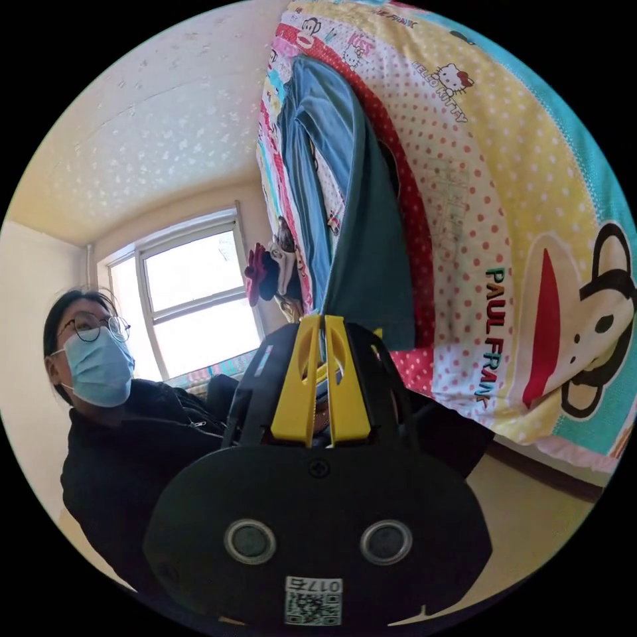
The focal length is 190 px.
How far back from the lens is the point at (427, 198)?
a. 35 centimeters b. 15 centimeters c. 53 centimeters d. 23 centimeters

b

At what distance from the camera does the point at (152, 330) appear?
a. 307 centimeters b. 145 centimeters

b

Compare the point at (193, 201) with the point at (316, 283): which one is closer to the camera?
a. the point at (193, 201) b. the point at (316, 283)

b

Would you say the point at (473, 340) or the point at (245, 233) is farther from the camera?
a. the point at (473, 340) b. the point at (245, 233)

b

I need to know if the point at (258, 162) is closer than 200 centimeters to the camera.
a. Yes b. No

a

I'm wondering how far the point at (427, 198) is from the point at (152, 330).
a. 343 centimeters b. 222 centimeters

b

